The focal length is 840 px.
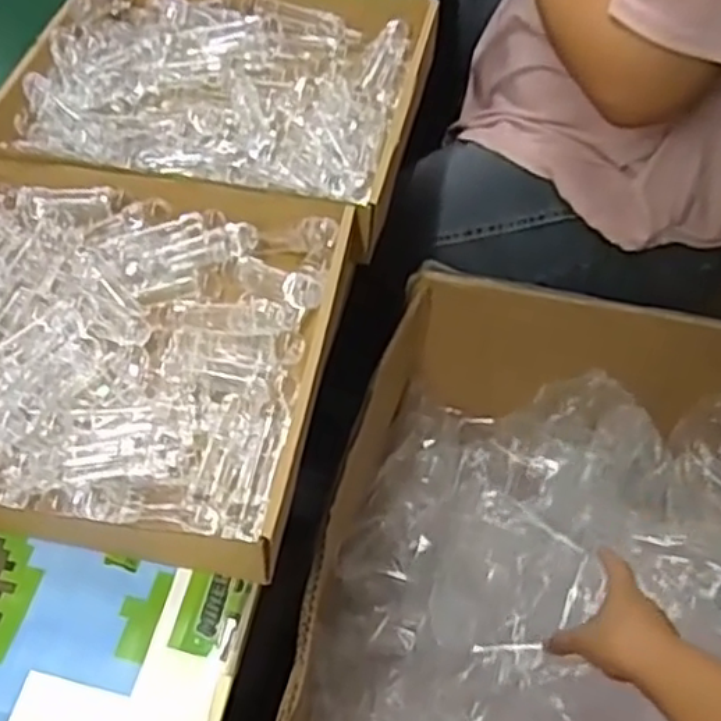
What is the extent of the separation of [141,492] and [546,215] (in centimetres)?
54.2

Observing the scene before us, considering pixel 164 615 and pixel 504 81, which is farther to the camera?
pixel 504 81

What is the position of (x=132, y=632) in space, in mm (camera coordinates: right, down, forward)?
(-125, 150, 439)

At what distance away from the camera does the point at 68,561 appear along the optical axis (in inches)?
18.13

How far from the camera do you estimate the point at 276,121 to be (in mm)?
666

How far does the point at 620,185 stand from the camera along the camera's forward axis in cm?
85.8

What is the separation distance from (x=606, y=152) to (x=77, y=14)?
508 mm

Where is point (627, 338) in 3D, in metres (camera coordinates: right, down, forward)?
(0.318, -0.023, 1.077)

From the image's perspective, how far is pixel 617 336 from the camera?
3.560 ft

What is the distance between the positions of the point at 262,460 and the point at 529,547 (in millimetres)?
371

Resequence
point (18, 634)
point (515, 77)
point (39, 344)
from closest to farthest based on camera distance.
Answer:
point (18, 634), point (39, 344), point (515, 77)

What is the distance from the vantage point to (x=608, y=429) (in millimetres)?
735

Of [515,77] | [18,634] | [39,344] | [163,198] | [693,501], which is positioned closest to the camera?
[18,634]

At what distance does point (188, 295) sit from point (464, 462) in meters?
0.357

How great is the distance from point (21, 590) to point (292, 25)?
1.803 feet

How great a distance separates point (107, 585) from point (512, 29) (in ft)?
2.479

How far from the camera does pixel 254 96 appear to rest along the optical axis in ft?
2.228

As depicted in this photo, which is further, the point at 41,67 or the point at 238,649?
the point at 41,67

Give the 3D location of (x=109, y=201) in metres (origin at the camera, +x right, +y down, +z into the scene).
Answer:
(-0.182, -0.115, 0.595)

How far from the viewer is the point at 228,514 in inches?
17.55

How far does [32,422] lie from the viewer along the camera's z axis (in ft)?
1.480

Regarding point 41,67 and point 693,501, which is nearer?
point 41,67

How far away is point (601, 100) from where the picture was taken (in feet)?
2.400
